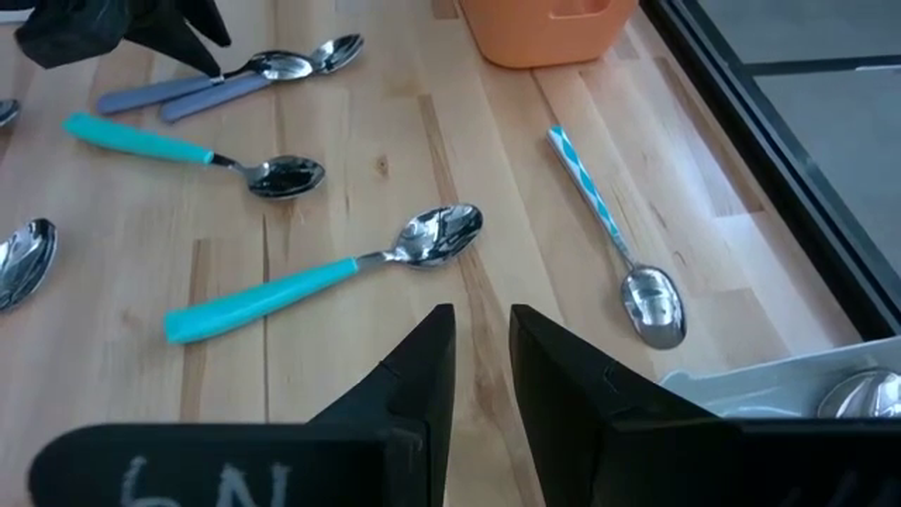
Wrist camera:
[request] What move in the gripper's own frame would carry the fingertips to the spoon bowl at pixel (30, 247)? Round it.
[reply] left: 0.26m, down: 0.04m, forward: 0.15m
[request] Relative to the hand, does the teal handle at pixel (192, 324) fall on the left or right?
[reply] left
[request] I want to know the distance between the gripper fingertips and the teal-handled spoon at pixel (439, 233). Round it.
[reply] about 0.18m
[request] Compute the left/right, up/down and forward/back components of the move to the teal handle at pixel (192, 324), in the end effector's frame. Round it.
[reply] left: 0.15m, down: 0.07m, forward: 0.12m
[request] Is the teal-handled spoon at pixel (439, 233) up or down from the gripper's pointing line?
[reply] down
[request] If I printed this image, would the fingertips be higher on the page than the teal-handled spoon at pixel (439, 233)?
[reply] no
